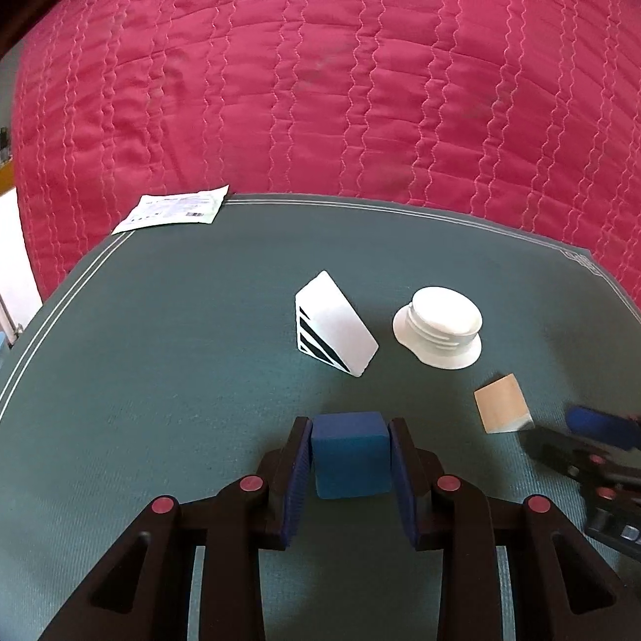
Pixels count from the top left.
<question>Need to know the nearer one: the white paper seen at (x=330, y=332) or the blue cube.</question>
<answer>the blue cube</answer>
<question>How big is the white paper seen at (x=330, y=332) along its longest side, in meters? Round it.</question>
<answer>0.06m</answer>
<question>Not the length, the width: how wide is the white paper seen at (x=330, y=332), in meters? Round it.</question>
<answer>0.04m</answer>
